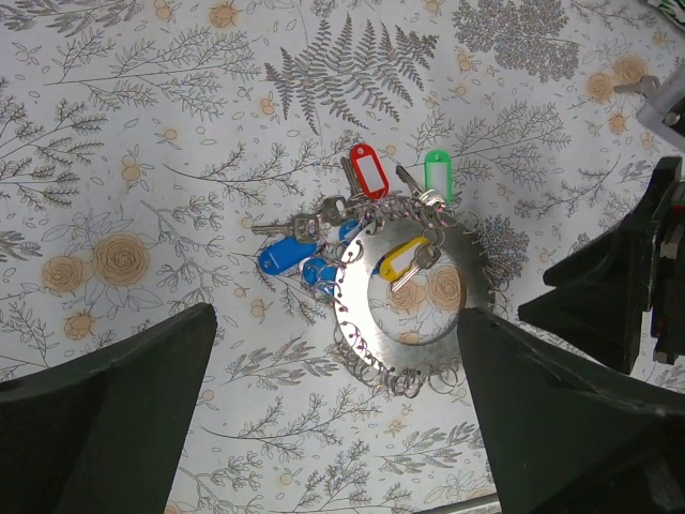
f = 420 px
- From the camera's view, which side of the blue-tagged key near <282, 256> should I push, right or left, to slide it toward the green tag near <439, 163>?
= left
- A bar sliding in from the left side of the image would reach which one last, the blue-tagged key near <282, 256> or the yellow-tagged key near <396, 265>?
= the yellow-tagged key
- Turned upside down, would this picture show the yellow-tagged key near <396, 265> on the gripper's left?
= yes
